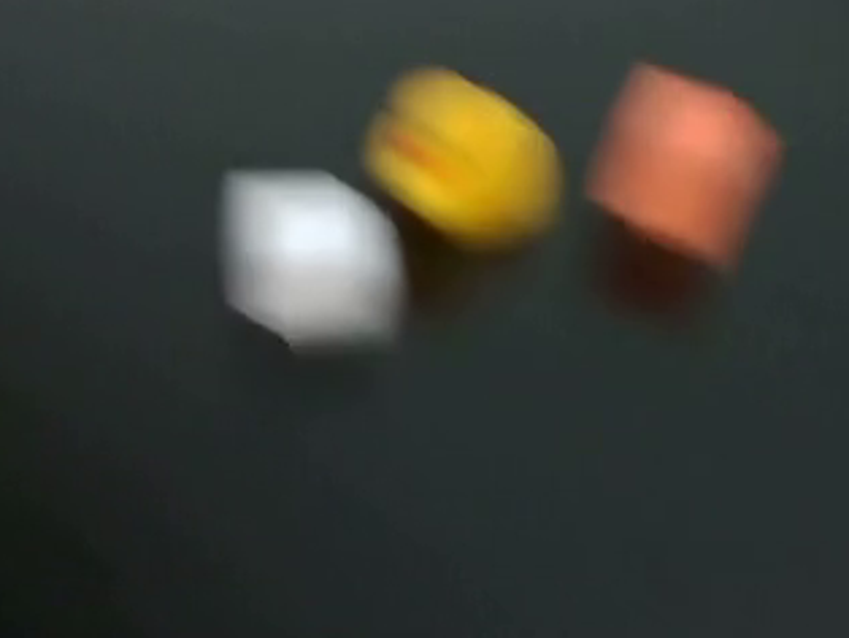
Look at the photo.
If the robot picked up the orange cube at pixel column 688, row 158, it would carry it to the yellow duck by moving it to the left in the frame.
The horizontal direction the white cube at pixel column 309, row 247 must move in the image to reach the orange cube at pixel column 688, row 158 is right.
